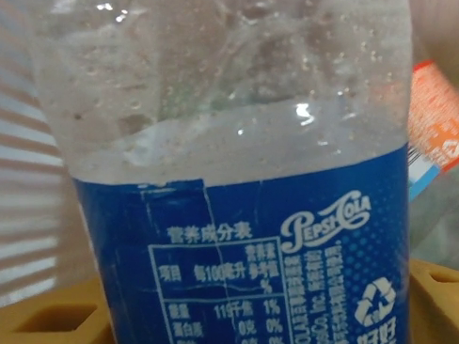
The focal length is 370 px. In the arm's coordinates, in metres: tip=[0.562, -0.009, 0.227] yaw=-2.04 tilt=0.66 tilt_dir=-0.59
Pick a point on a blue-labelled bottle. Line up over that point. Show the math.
Blue-labelled bottle: pixel (246, 255)
Going straight down, the gripper lands at: (278, 279)
Error right in the image ≈ -0.009 m
Error up in the image ≈ 0.010 m
Image right, in the arm's axes = (cos(yaw), sin(yaw)) = (cos(-2.04), sin(-2.04)) = (-0.452, -0.892)
Image up, in the arm's axes = (-sin(yaw), cos(yaw)) = (0.892, -0.452)
Move = error right × image right + error up × image up = -0.009 × (-0.452, -0.892) + 0.010 × (0.892, -0.452) = (0.013, 0.004) m
Goal = tip + move = (0.562, -0.009) + (0.013, 0.004) = (0.575, -0.005) m
Distance to move = √(0.013² + 0.004²) = 0.014 m
Lined up to begin with (within 0.02 m)? 0.014 < 0.02, so yes
